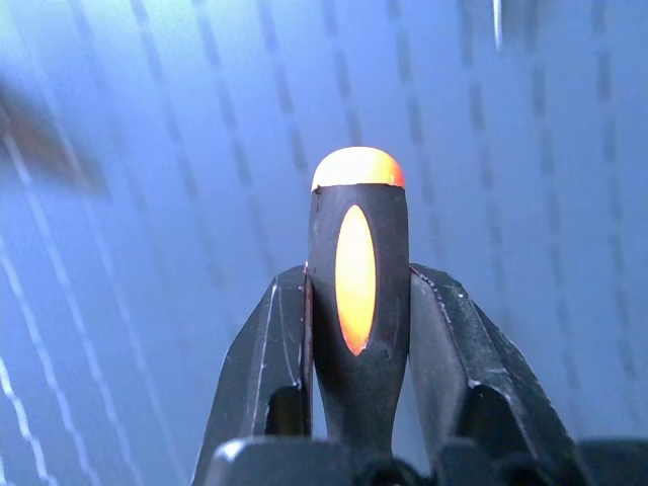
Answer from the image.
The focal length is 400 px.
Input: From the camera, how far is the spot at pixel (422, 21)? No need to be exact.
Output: 17 centimetres
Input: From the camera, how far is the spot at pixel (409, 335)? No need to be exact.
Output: 9 centimetres
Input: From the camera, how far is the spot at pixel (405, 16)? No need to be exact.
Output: 17 centimetres
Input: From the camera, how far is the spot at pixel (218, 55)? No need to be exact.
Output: 18 centimetres
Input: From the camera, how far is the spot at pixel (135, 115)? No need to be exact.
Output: 18 centimetres
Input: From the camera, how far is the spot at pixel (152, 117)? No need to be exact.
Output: 18 centimetres
